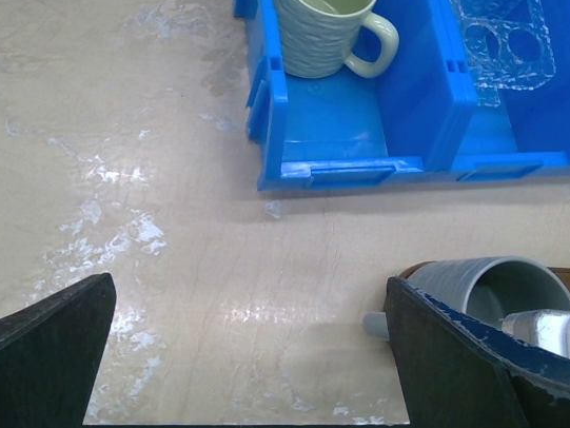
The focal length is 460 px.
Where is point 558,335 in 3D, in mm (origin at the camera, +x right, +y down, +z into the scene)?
(97, 43, 163)

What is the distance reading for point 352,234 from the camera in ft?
1.384

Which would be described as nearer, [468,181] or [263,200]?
[263,200]

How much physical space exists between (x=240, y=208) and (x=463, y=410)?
326 mm

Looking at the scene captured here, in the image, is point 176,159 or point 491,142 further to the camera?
point 491,142

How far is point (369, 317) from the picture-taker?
1.314 ft

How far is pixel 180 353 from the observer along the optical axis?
36.0cm

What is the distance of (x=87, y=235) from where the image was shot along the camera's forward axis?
368 mm

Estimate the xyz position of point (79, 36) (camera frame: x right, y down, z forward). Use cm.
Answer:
(-19.2, -16.6, 41.5)

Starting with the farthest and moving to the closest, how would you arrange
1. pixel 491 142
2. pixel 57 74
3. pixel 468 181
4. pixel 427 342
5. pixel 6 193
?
pixel 491 142 > pixel 468 181 > pixel 57 74 > pixel 6 193 > pixel 427 342

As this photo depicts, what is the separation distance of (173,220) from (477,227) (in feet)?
0.967

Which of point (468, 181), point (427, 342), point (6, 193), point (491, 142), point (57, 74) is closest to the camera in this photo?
point (427, 342)

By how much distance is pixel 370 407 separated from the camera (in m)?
0.383

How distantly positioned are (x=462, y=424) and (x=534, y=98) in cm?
46.2

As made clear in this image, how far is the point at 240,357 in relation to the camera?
37.0cm

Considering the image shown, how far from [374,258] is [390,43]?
0.629ft

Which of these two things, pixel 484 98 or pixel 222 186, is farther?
pixel 484 98

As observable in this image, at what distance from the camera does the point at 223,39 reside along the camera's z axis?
447mm

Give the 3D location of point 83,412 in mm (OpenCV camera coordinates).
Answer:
(-55, 55, 123)

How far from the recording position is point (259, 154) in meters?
0.422

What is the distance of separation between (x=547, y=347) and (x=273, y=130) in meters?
0.224

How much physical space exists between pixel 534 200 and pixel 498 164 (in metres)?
0.100

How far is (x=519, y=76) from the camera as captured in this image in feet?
1.407
